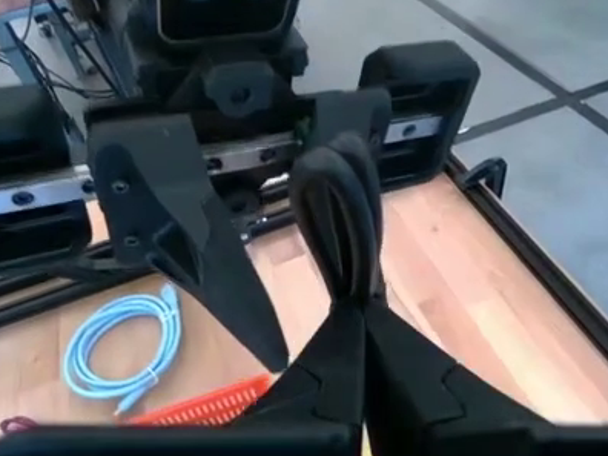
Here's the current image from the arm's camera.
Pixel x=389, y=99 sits 0.17 m from the camera.
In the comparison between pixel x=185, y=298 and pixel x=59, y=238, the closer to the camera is pixel x=59, y=238.
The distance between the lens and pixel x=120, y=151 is 0.14 m.
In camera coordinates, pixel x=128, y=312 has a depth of 0.63 m.
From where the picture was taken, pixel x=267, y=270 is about 0.66 m away.
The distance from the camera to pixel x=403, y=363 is 0.07 m.
